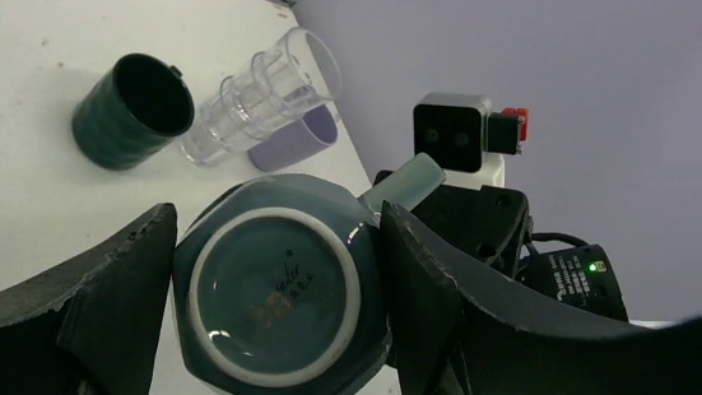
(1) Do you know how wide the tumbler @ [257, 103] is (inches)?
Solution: 2.8 inches
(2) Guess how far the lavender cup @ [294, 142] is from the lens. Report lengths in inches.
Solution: Looks like 24.4 inches.
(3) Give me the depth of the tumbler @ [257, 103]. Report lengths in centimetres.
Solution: It's 50.7 centimetres away.
